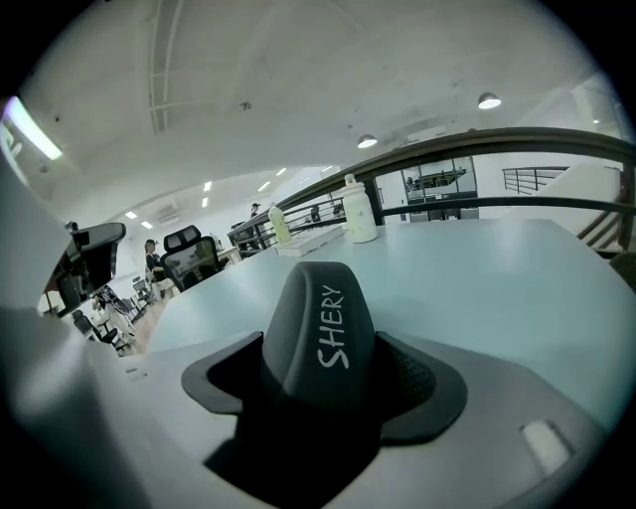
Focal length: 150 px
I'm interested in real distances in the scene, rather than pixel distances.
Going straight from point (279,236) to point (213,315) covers 17.5 in.
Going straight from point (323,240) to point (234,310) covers 14.9 in.
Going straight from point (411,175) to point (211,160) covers 306.0 in.
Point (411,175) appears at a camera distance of 233.5 in.
